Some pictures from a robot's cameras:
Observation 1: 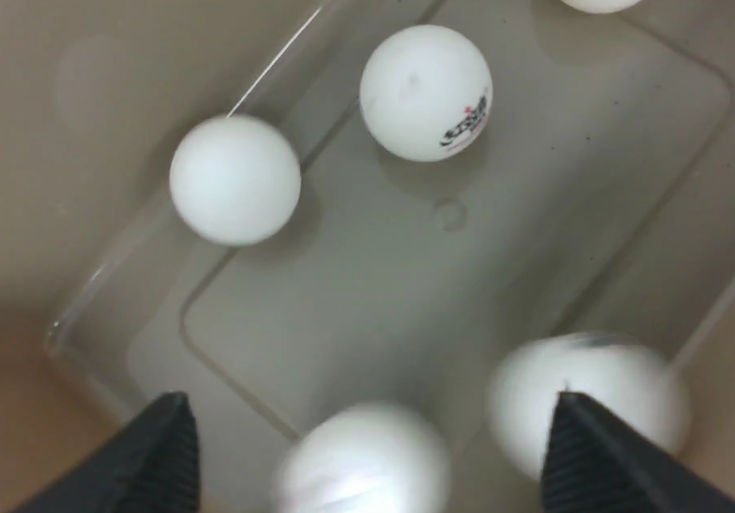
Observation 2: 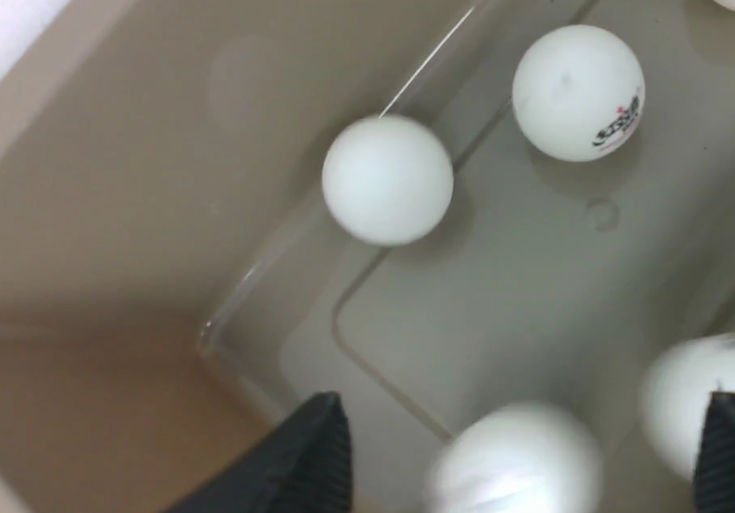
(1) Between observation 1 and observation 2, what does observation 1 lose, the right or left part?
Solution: Left.
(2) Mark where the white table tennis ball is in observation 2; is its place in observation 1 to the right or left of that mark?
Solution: Left.
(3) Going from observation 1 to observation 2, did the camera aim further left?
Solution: Yes.
